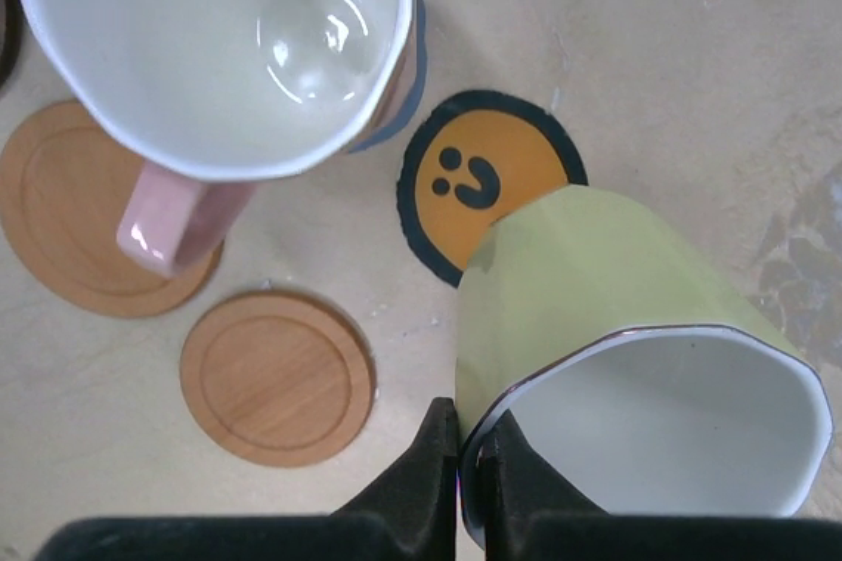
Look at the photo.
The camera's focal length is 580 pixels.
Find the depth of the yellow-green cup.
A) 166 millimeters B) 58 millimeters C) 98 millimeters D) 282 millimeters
A
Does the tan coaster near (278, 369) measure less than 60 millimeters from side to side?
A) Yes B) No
B
